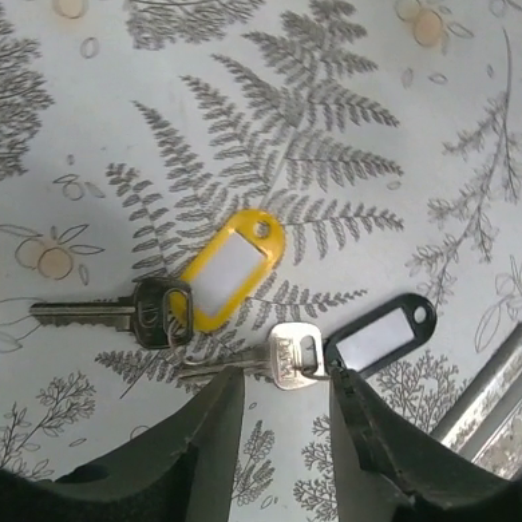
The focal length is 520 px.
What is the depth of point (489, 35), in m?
0.19
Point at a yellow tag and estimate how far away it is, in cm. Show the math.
Pixel: (246, 248)
Edges: (194, 307), (274, 218)
Span in pixels = √((274 − 194)² + (307 − 218)²) = 120 px
Actual span ≈ 4.1 cm
Distance = focal length × actual span ÷ span in pixels = 520 × 4.1 ÷ 120 = 17.8 cm
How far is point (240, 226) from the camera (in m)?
0.18
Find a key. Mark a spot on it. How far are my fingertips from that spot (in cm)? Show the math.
Where the fingertips would meet: at (283, 380), depth ≈ 14.9 cm
Key: at (142, 313), depth ≈ 17.5 cm
Ahead = object depth − fingertip depth = 17.5 − 14.9 = 2.6 cm
Right of the fingertips ≈ -4.8 cm
Down from the fingertips ≈ -1.9 cm
Distance = √(ahead² + right² + down²) = √(2.6² + (-4.8)² + (-1.9)²) = 5.8 cm
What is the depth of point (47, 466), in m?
0.18
